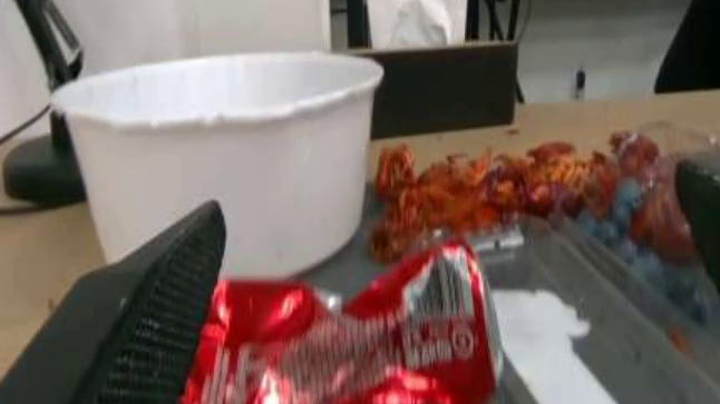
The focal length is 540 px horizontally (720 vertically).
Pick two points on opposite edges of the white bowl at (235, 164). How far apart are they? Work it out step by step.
Real size ≈ 18.6 cm
Edge pixels: (79, 164), (367, 164)
Size in pixels = 367 - 79 = 288 px
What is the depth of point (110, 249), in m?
0.357
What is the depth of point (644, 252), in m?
0.333
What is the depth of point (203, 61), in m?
0.499
